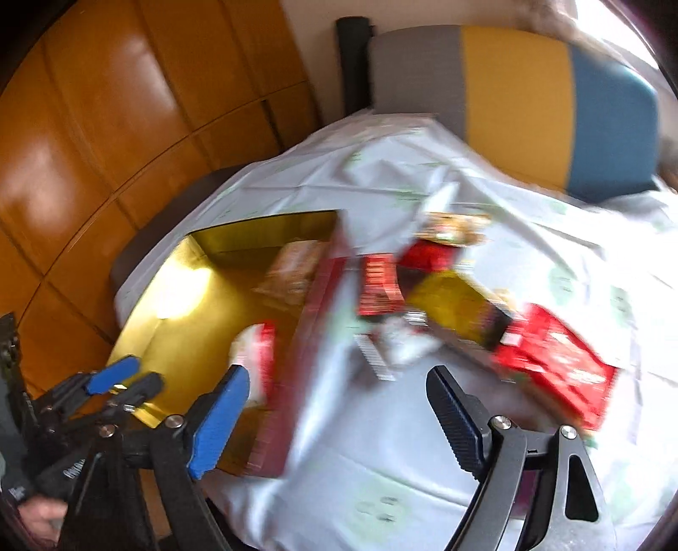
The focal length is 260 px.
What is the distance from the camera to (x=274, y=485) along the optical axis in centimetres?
17.1

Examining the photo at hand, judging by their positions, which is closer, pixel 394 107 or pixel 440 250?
pixel 440 250

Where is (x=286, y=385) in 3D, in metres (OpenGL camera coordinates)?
(-0.034, -0.060, -0.166)

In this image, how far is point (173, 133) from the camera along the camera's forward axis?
692 mm

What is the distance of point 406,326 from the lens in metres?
0.21

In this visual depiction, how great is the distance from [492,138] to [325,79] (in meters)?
0.98

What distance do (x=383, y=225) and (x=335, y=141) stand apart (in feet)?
1.44

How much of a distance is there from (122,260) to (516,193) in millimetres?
1000

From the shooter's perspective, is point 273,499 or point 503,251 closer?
point 273,499

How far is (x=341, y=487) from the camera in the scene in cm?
15.8

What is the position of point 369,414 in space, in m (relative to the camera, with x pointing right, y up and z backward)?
(0.026, -0.094, -0.191)

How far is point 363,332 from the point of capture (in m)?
0.24

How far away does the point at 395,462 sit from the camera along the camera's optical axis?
0.528 ft

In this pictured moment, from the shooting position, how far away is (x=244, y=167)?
68.0 centimetres

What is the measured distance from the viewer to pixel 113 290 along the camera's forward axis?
0.53m

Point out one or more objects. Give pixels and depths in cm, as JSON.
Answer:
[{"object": "yellow bag", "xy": [457, 310], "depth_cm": 19.4}, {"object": "big red pack", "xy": [555, 365], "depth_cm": 13.4}, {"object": "small red pack", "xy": [379, 286], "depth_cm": 25.0}]

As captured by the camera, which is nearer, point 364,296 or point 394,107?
point 364,296

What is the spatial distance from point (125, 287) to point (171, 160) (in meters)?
0.58
